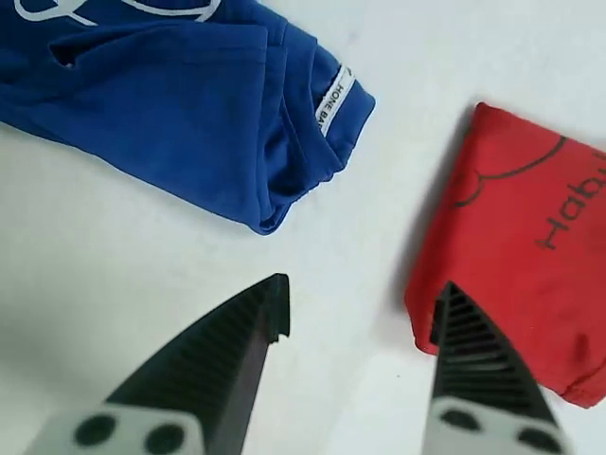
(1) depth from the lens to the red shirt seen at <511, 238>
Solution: Around 23.9 centimeters.
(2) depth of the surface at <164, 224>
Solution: Around 23.8 centimeters.
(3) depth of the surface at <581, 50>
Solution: Around 24.0 centimeters.
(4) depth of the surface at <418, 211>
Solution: Around 25.0 centimeters.
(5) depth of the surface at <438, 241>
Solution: Around 23.9 centimeters.
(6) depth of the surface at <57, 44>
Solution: Around 20.6 centimeters.
